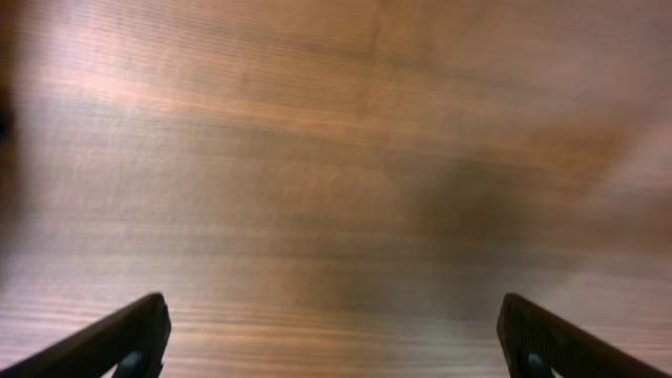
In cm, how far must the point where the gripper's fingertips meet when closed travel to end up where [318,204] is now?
13.4

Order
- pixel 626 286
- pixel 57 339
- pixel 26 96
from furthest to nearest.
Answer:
1. pixel 626 286
2. pixel 57 339
3. pixel 26 96

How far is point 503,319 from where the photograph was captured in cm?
9.4

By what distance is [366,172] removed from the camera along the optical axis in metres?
0.228

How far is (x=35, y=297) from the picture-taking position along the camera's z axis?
0.670 feet

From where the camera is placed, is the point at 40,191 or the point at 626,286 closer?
the point at 40,191

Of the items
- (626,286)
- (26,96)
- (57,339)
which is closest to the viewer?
(26,96)

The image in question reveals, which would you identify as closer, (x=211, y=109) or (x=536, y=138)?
(x=211, y=109)

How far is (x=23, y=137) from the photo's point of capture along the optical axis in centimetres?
18.8

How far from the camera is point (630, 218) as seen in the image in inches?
10.87

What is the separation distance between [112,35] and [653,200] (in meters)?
0.406

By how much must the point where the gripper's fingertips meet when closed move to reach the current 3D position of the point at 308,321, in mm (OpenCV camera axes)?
(-19, 59, 145)

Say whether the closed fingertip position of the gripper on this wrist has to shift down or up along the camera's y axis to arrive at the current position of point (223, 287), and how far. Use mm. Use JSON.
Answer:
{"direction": "down", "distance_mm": 31}

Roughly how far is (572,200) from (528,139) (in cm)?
6.5

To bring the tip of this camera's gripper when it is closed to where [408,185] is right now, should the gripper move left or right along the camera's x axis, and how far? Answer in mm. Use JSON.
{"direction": "right", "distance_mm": 51}

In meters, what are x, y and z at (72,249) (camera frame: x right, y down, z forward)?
(-0.159, 0.036, 0.203)

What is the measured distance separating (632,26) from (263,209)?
0.294 meters

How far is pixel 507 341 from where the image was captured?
0.298ft

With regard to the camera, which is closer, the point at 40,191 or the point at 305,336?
the point at 40,191

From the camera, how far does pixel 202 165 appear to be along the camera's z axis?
0.683 ft

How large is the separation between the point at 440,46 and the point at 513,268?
0.574ft

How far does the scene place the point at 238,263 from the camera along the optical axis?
223mm

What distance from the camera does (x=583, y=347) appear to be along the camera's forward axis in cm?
6.5

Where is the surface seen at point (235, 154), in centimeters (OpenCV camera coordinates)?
(-6.3, -2.2, 21.1)

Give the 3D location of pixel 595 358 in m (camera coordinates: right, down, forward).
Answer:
(0.047, 0.031, 0.061)

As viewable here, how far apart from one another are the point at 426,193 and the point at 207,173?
0.146 metres
